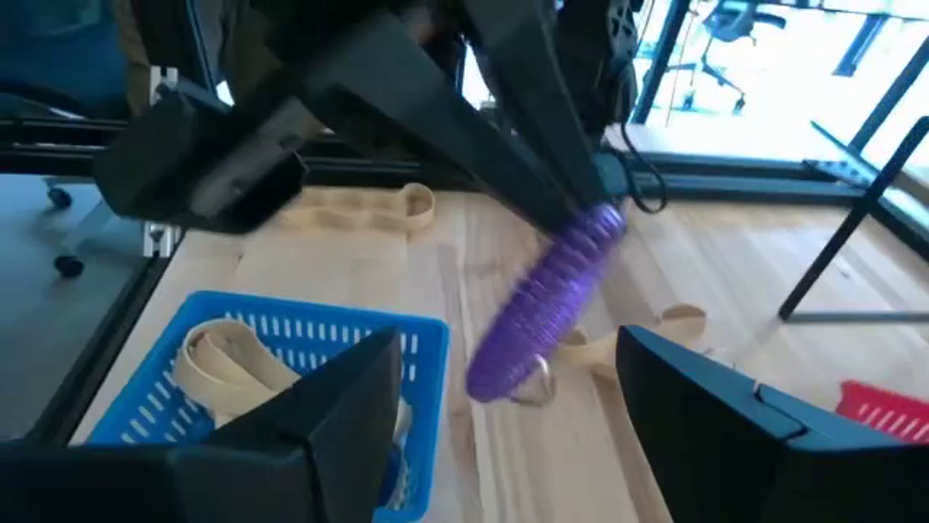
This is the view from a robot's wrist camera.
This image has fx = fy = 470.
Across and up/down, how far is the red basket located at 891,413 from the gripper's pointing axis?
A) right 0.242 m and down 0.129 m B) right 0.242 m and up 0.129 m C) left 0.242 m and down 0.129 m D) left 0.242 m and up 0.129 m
A) right 0.242 m and down 0.129 m
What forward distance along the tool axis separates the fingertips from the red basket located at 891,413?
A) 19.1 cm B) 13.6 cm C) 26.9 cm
B) 13.6 cm
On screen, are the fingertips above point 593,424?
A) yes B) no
A) yes
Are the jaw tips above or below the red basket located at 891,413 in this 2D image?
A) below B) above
B) above
